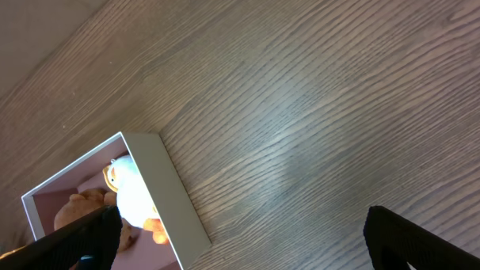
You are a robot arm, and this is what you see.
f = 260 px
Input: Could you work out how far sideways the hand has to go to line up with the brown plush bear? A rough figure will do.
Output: Left 22 cm.
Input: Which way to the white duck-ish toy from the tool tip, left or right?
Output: Left.
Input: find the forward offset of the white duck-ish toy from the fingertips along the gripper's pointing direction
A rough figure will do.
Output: Approx. 23 cm.
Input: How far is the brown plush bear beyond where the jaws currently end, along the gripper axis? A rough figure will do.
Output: Approx. 21 cm.
